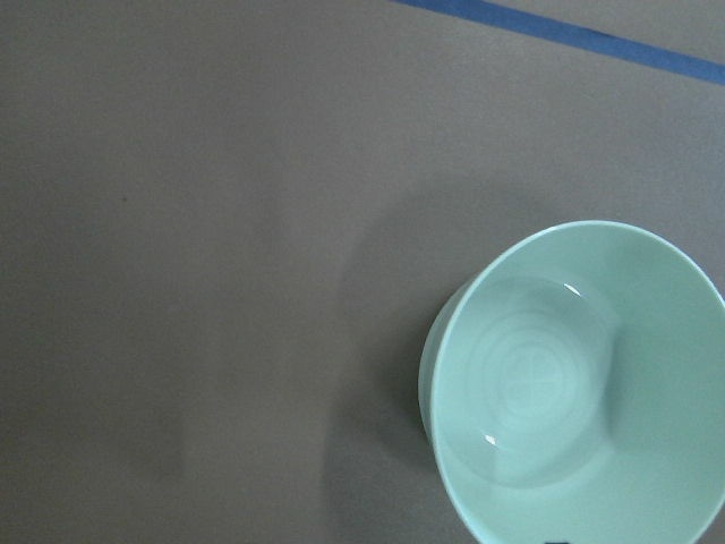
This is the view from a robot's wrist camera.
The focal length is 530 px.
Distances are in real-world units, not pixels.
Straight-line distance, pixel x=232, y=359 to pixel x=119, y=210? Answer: The estimated distance from pixel x=119, y=210 to pixel x=232, y=359 is 6.4cm.
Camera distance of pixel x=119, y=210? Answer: Relative to the camera, pixel x=119, y=210 sits at a depth of 17.9cm.
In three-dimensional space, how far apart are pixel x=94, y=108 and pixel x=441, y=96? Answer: The vector from pixel x=94, y=108 to pixel x=441, y=96 has a length of 12.6cm.
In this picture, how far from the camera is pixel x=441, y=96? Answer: From where the picture was taken, pixel x=441, y=96 is about 20.7cm away.
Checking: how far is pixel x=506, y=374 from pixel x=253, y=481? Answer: Going straight from pixel x=506, y=374 to pixel x=253, y=481 covers 10.2cm.
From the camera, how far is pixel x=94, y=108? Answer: By my estimate, pixel x=94, y=108 is 17.8cm from the camera.
